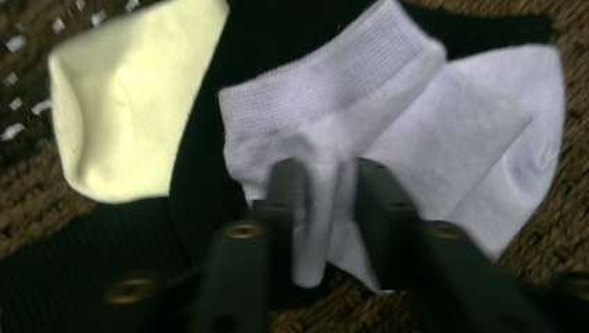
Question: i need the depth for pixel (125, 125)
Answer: 5.0 in

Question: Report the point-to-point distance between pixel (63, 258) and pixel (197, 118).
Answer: 3.3 in

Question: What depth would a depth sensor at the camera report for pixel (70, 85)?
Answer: 4.5 in

